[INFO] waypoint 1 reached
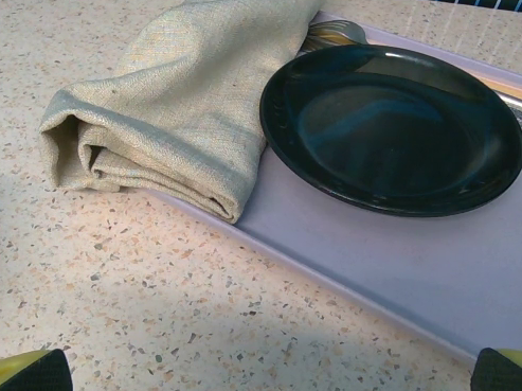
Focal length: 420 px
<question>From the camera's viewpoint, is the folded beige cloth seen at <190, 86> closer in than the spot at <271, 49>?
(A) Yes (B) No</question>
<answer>A</answer>
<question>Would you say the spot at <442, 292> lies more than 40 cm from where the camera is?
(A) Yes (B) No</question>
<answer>B</answer>
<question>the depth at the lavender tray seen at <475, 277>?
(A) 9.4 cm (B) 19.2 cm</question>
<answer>B</answer>
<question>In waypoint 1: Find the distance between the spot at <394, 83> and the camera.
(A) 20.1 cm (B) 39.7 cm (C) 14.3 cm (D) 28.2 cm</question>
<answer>D</answer>
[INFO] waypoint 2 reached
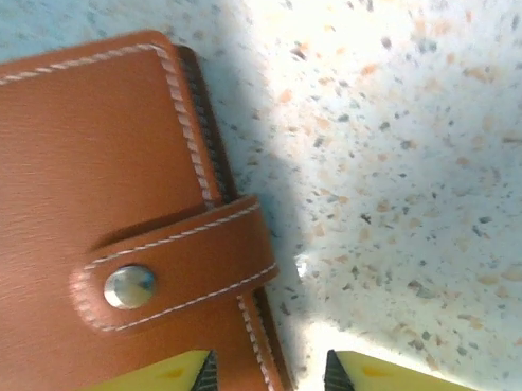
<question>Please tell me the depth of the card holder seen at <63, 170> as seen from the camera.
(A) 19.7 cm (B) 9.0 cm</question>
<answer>B</answer>
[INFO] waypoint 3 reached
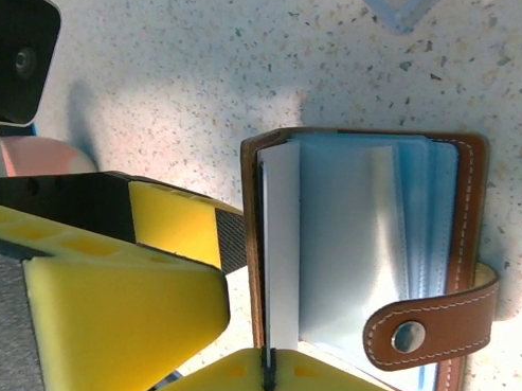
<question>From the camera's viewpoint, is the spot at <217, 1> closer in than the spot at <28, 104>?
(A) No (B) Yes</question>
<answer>A</answer>
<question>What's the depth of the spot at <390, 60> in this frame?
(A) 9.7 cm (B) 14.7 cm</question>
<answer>B</answer>
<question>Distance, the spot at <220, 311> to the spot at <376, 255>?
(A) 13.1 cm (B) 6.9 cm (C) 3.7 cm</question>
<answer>B</answer>
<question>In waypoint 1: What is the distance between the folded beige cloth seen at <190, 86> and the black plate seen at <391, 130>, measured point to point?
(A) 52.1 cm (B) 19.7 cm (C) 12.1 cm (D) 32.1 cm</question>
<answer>C</answer>
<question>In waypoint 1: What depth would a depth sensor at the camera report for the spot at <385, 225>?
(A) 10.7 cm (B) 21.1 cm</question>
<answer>B</answer>
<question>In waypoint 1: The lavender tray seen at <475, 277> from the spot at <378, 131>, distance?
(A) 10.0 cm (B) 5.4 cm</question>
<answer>A</answer>
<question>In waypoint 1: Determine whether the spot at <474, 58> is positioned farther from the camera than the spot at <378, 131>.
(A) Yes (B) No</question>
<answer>A</answer>
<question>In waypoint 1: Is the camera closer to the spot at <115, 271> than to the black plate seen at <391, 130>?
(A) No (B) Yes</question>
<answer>B</answer>
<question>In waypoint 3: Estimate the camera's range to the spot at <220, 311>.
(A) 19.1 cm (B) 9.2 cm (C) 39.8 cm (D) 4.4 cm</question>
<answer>B</answer>
